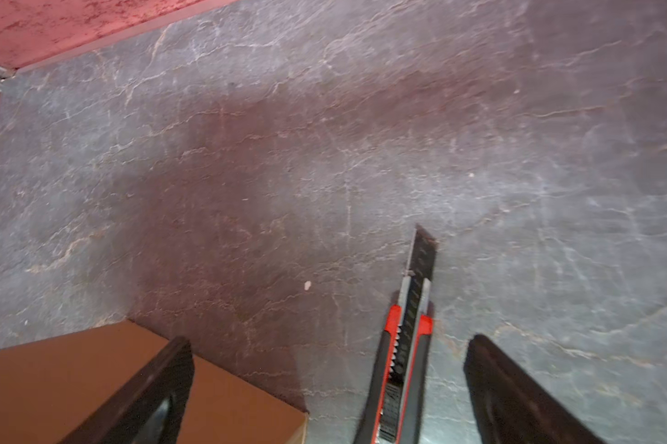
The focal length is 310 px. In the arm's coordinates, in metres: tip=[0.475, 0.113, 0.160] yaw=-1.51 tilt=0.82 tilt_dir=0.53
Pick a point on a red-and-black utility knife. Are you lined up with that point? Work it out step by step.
Red-and-black utility knife: at (385, 441)
Going straight down, the gripper lands at: (406, 304)
Error right in the picture: about -0.018 m
Error up in the picture: about -0.079 m
Picture right, in the arm's axes = (cos(yaw), sin(yaw)) = (cos(-1.51), sin(-1.51)) = (0.061, -0.998)
Picture up, in the arm's axes = (-sin(yaw), cos(yaw)) = (0.998, 0.061)
Move = error right * picture right + error up * picture up = -0.018 * (0.061, -0.998) + (-0.079) * (0.998, 0.061) = (-0.080, 0.013) m
Target = tip + move = (0.475, 0.113) + (-0.080, 0.013) = (0.395, 0.126) m
Length of the move = sqrt((-0.080)^2 + 0.013^2) = 0.081 m
Lined up (within 0.02 m)? 0.081 >= 0.02, so no
